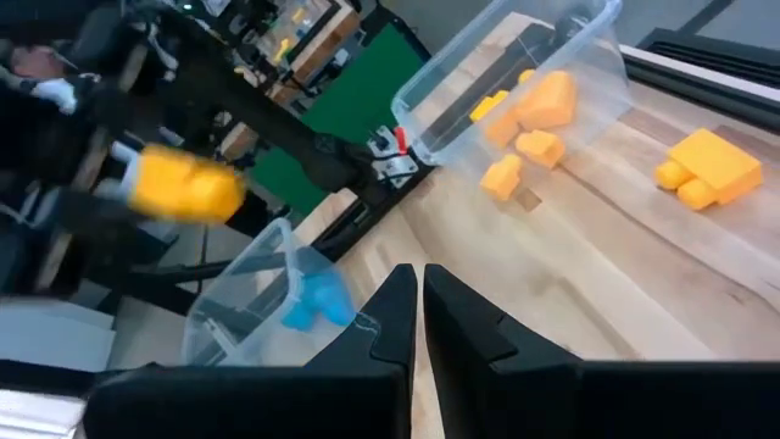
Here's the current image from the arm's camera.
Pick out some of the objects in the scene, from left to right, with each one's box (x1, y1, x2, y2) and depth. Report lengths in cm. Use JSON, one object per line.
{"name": "clear plastic bin", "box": [182, 218, 355, 366], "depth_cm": 72.8}
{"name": "clear plastic bin", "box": [392, 0, 630, 179], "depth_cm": 59.2}

